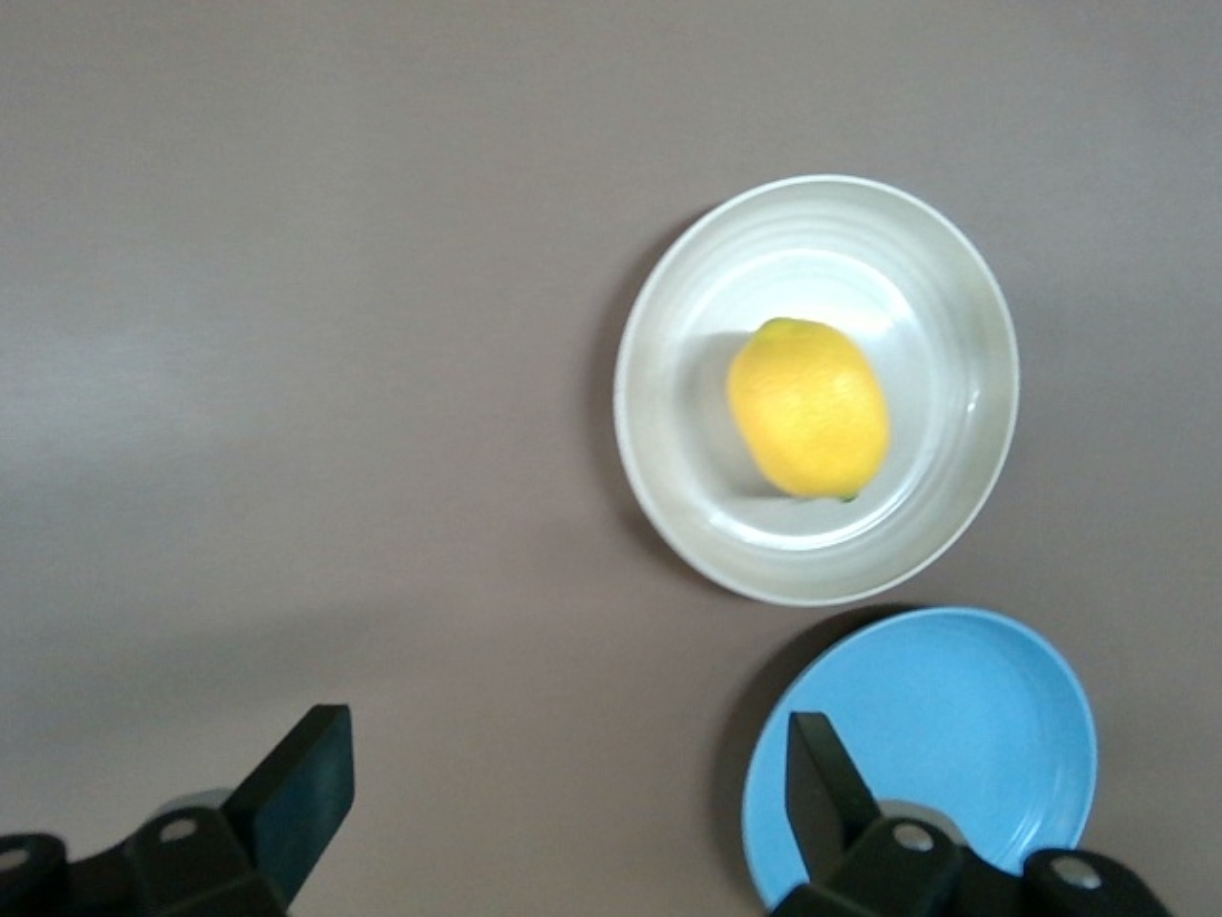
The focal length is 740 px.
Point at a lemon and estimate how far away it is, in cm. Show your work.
Location: (808, 402)
Edge pixels: (769, 322), (853, 498)
Span in the image = sqrt((853 - 769)^2 + (498 - 322)^2) = 195 px
Real span ≈ 8.5 cm
Distance from the camera = focal length * real span / span in the image = 740 * 8.5 / 195 = 32.3 cm
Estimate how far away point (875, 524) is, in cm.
36.9
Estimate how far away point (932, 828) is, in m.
0.106
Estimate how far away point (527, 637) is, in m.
0.357
